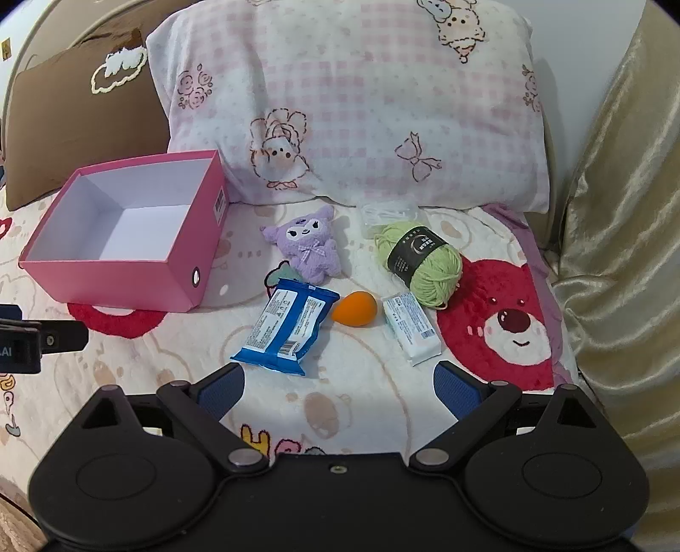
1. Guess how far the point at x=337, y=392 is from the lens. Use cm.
Measured from the camera, the point at x=337, y=392 is 32.7 cm away.
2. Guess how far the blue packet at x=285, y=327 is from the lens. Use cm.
Measured from the camera, the blue packet at x=285, y=327 is 35.8 cm away.
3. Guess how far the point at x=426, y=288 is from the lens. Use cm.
Measured from the camera, the point at x=426, y=288 is 36.1 cm away.
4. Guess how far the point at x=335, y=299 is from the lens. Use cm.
Measured from the camera, the point at x=335, y=299 is 38.0 cm away.
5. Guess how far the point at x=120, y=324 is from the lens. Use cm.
Measured from the camera, the point at x=120, y=324 is 35.8 cm away.
